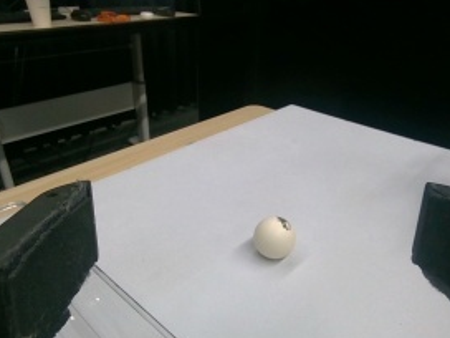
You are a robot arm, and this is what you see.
[request] Check whether the width of the white ping-pong ball is under 26 millimetres.
[reply] nope
[request] How far from the camera would you say the white ping-pong ball is? Roughly is fine. Write numbers in words.
[reply] three hundred thirty-six millimetres
